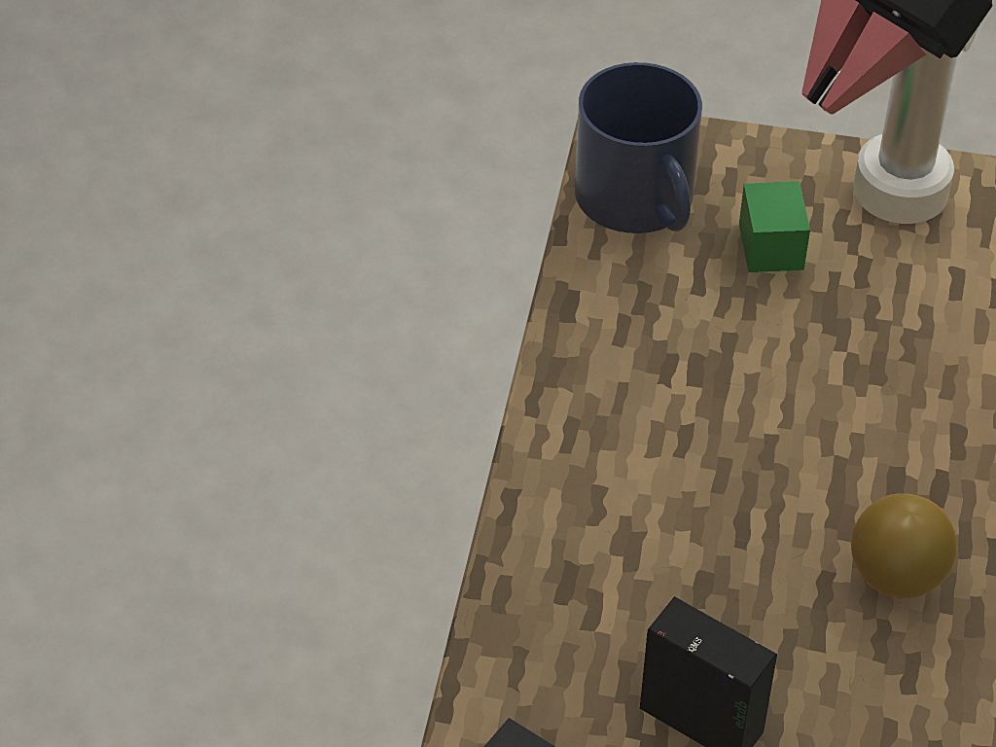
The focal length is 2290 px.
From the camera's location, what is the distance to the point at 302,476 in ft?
8.172

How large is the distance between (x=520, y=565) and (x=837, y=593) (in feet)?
0.673

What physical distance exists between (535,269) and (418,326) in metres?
0.163

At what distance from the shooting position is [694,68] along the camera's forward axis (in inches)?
115.68

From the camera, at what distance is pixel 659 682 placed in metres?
1.380

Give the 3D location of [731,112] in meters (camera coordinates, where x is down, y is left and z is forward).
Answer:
(-0.329, -0.295, 2.884)

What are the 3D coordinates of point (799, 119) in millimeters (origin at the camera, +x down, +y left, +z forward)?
(-319, -378, 2876)

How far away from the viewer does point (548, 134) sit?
285.4 cm

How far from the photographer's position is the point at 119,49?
295.4 centimetres

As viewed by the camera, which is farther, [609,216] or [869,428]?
[609,216]

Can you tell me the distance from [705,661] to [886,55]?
36.3 centimetres

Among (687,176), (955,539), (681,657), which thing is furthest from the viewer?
(687,176)

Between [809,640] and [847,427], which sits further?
[847,427]

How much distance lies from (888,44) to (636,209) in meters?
0.436

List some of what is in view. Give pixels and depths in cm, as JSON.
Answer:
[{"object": "ball", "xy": [904, 546], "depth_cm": 142.5}, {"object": "mug", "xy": [633, 170], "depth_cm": 164.1}]

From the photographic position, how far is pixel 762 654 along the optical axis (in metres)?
1.339

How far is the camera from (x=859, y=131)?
286.2 cm

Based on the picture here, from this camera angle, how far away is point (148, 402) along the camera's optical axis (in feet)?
8.395
